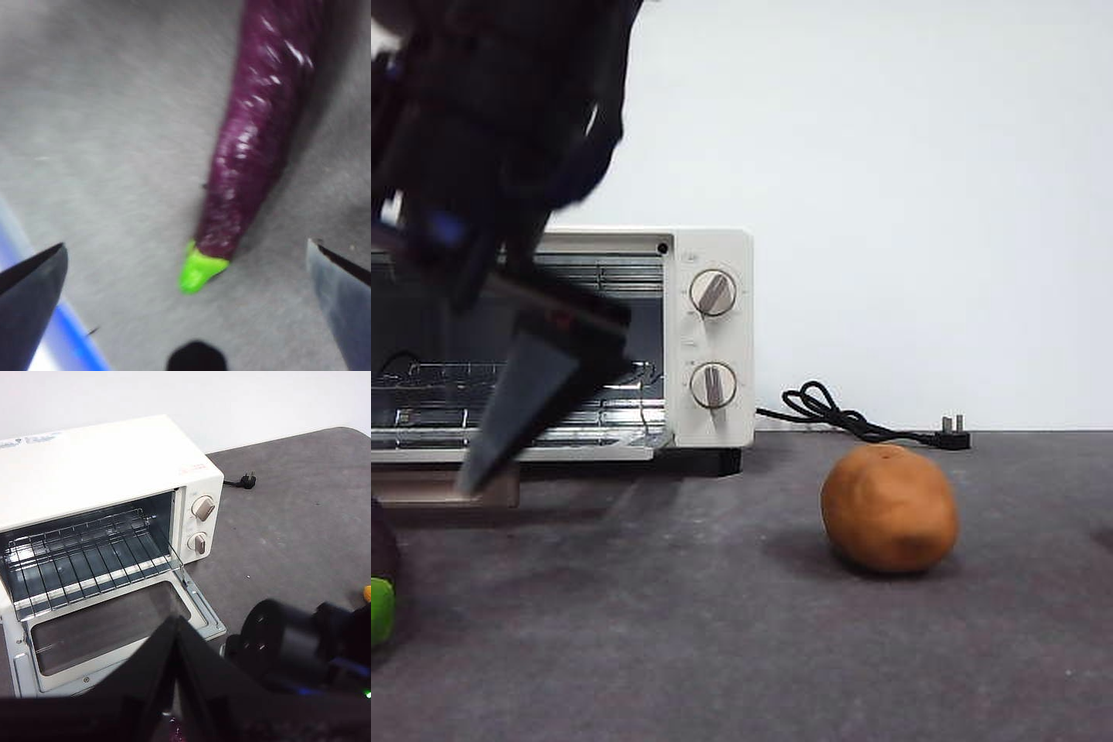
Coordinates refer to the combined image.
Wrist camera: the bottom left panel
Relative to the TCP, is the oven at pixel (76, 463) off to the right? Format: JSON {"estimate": false}
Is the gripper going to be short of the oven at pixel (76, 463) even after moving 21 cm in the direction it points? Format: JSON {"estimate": true}
